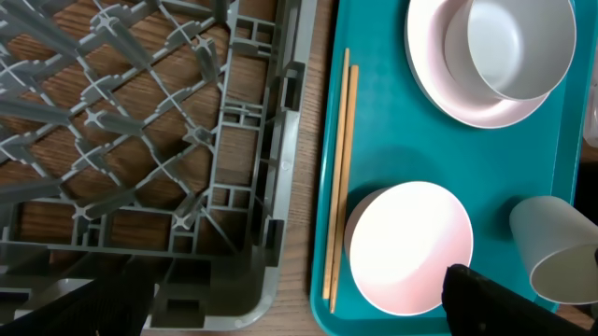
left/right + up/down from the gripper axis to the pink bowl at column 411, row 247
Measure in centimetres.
Move the gripper 11cm to the right and 13cm down.
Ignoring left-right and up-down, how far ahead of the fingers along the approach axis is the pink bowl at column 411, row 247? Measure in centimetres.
That'd be 17cm.
